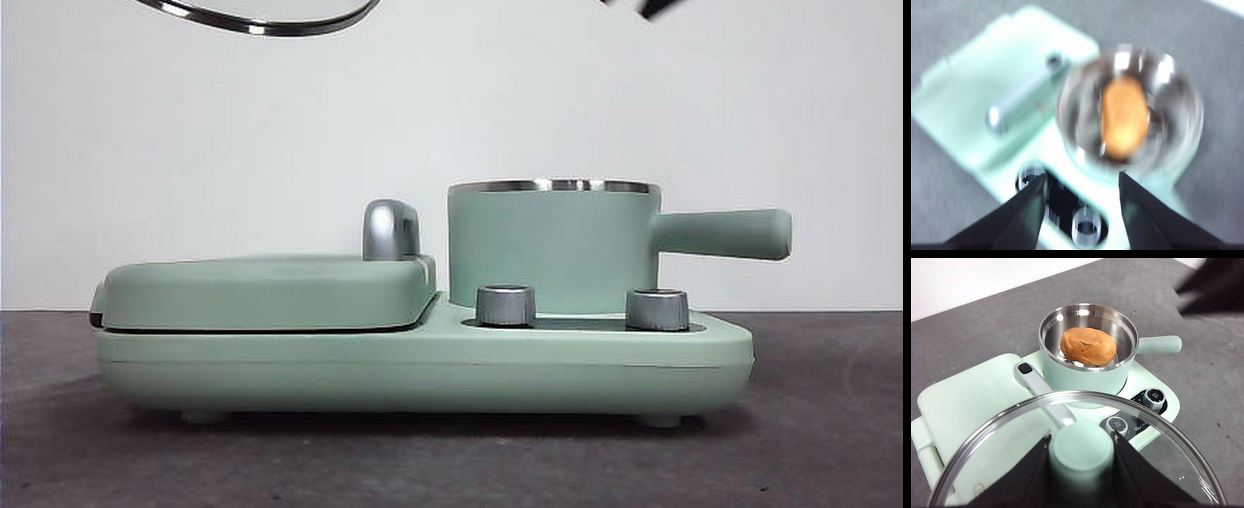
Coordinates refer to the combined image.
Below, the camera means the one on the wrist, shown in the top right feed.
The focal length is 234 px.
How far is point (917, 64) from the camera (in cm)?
46.0
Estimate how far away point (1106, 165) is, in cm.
22.3
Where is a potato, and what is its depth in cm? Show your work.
Pixel: (1123, 116)
Opposite edges: (1101, 118), (1150, 118)
Size in the image = 1150 - 1101 = 49 px
Real size ~ 5.3 cm
Distance = focal length * real size / size in the image = 234 * 5.3 / 49 = 25.3 cm
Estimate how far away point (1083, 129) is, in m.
0.278
